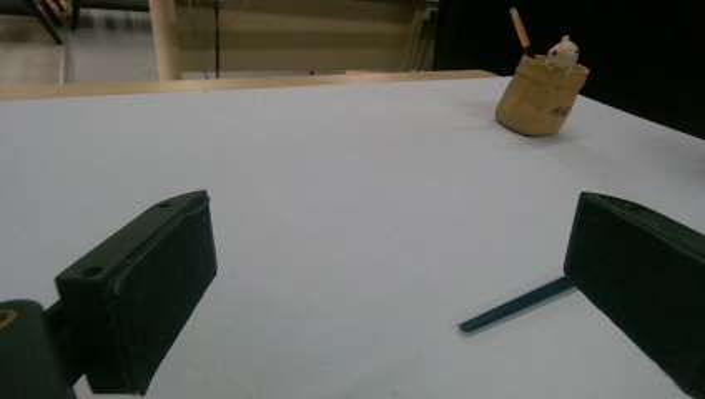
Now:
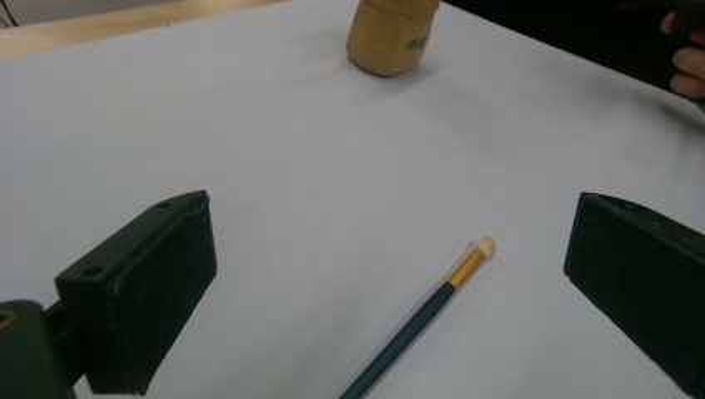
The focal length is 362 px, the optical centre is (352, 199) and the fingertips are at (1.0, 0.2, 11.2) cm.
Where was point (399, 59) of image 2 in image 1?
[544, 121]
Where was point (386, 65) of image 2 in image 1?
[531, 126]
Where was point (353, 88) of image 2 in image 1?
[494, 141]
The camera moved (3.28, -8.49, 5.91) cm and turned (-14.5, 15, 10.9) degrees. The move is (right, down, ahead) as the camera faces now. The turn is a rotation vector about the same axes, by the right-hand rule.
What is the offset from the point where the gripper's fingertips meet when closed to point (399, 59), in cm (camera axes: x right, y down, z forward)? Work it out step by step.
Match in image 1: (544, 121)
Lens distortion: small
With the camera's turn undone = (544, 121) rotated by (14.5, -15, -10.9) degrees = (422, 3)
Shift in y = 3 - 59 = -56 px
Pixels from centre = 3 - 199 = -196 px
Depth = (focal length · move down - pixels from centre · move ahead) / shift = (362 · (-8.49) - (-196) · 5.91) / (-56) = (-3073.38 - (-1158.36)) / (-56) = -1915.02 / (-56) = 34.2 cm
Right of the camera = (x - centre x) · depth / focal length = (399 - 352) · 34.2 / 362 = 4.4 cm
Down from the camera = (y - centre y) · depth / focal length = (59 - 199) · 34.2 / 362 = -13.2 cm
Offset = (right, down, depth) - fingertips = (4.4, -13.2, 34.2) - (1.0, 0.2, 11.2) = (3.4, -13.4, 23.0) cm
Would closing now pinch that exact spot? no
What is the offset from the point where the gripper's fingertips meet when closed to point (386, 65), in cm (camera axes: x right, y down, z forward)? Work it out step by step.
Match in image 1: (531, 126)
Lens distortion: small
With the camera's turn undone = (531, 126) rotated by (14.5, -15, -10.9) degrees = (410, 9)
Shift in y = 9 - 65 = -56 px
Pixels from centre = 9 - 199 = -190 px
Depth = (focal length · move down - pixels from centre · move ahead) / shift = (362 · (-8.49) - (-190) · 5.91) / (-56) = (-3073.38 - (-1122.9)) / (-56) = -1950.48 / (-56) = 34.8 cm
Right of the camera = (x - centre x) · depth / focal length = (386 - 352) · 34.8 / 362 = 3.3 cm
Down from the camera = (y - centre y) · depth / focal length = (65 - 199) · 34.8 / 362 = -12.9 cm
Offset = (right, down, depth) - fingertips = (3.3, -12.9, 34.8) - (1.0, 0.2, 11.2) = (2.3, -13.1, 23.6) cm
Would closing now pinch that exact spot? no
